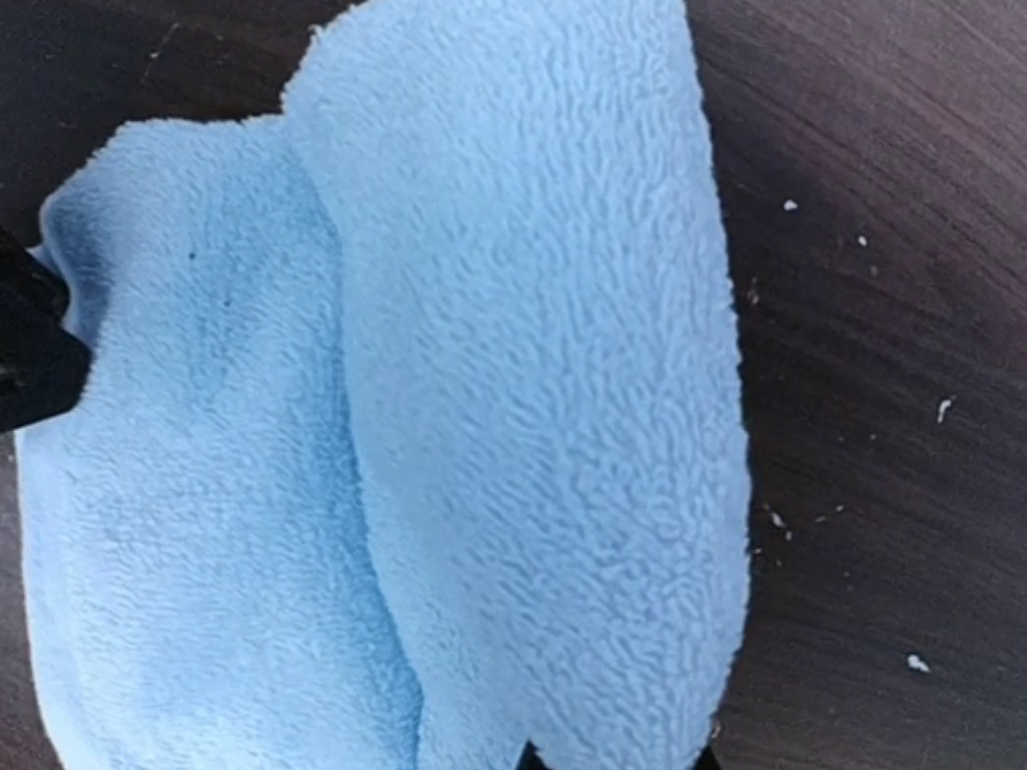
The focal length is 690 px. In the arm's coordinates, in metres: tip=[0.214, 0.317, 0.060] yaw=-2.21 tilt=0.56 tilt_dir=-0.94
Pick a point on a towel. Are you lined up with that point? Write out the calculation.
Towel: pixel (385, 506)
Spot straight below the gripper: (619, 728)
Offset right in the picture ≈ -0.034 m
Offset up in the picture ≈ 0.034 m
Picture right, in the arm's axes = (cos(yaw), sin(yaw)) = (cos(-2.21), sin(-2.21)) = (-0.597, -0.803)
Picture up, in the arm's axes = (-sin(yaw), cos(yaw)) = (0.803, -0.597)
Move = offset right × picture right + offset up × picture up = -0.034 × (-0.597, -0.803) + 0.034 × (0.803, -0.597) = (0.048, 0.007) m
Target = tip + move = (0.214, 0.317) + (0.048, 0.007) = (0.262, 0.324) m
Length of the move = √(0.048² + 0.007²) = 0.049 m
Lined up (within 0.02 m)? 0.049 ≥ 0.02, so no
